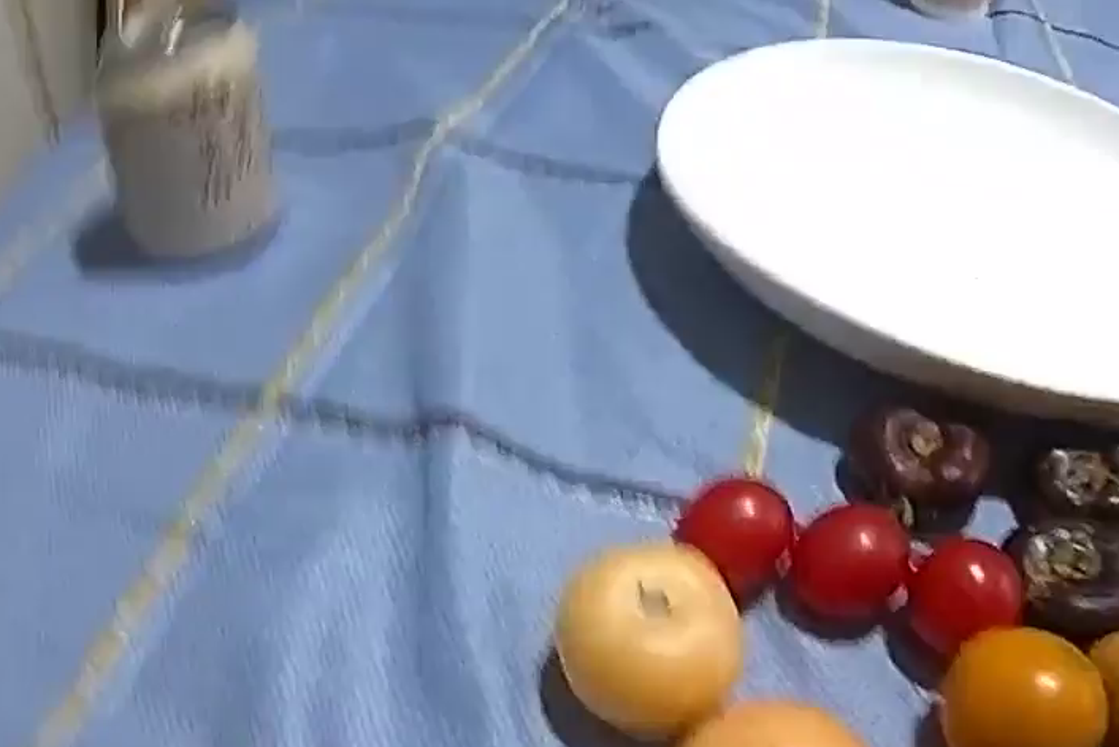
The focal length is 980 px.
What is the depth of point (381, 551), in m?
0.246
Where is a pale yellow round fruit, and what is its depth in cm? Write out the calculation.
Position in the image: (652, 635)
Edge pixels: (605, 552), (691, 723)
Size in the image = √((691 − 605)² + (723 − 552)²) = 191 px
True size ≈ 4.1 cm
Depth = focal length × true size ÷ size in the image = 980 × 4.1 ÷ 191 = 21.0 cm
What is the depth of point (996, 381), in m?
0.254
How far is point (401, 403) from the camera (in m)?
0.285
